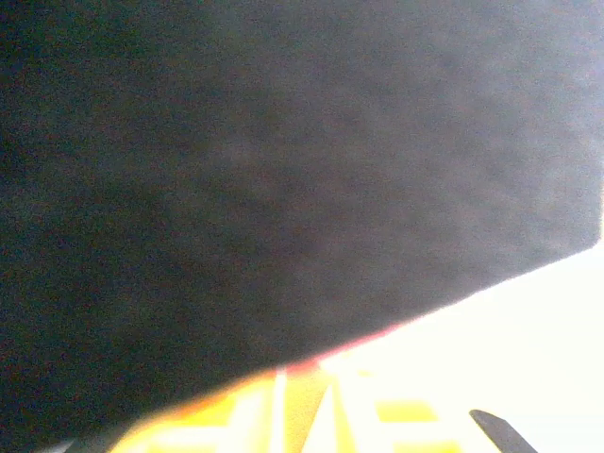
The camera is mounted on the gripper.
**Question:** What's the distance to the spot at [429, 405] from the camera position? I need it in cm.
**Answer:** 6.7 cm

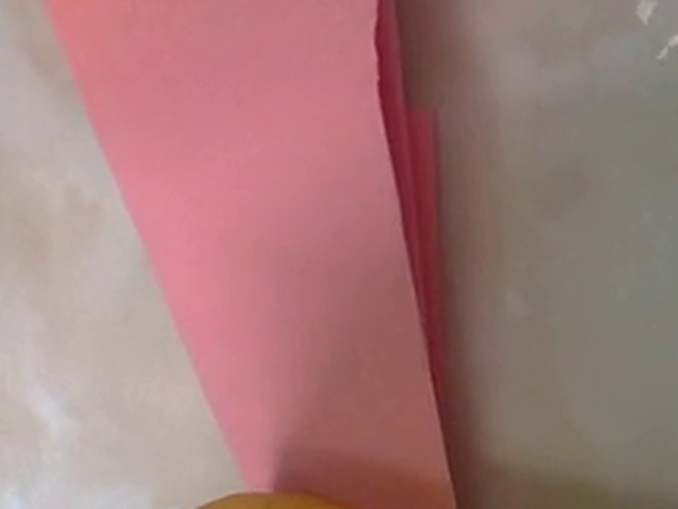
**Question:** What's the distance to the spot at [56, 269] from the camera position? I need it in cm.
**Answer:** 11.2 cm

